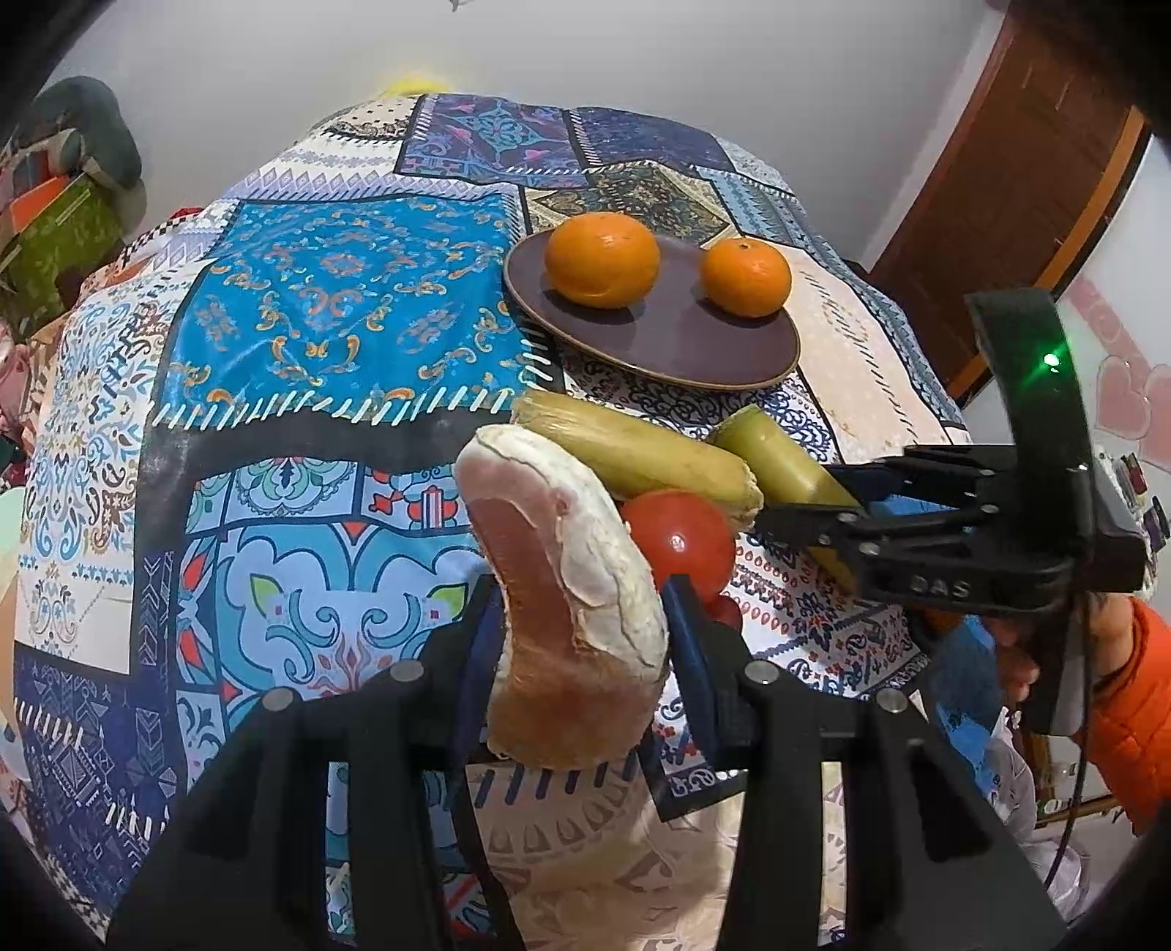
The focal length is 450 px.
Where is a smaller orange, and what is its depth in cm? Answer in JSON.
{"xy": [746, 275], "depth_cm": 26.2}
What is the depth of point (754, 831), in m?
0.043
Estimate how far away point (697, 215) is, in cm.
41.0
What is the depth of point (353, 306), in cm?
21.8
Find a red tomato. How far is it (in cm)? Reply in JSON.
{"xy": [681, 532], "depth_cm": 15.3}
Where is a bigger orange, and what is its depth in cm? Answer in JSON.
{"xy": [599, 255], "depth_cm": 22.4}
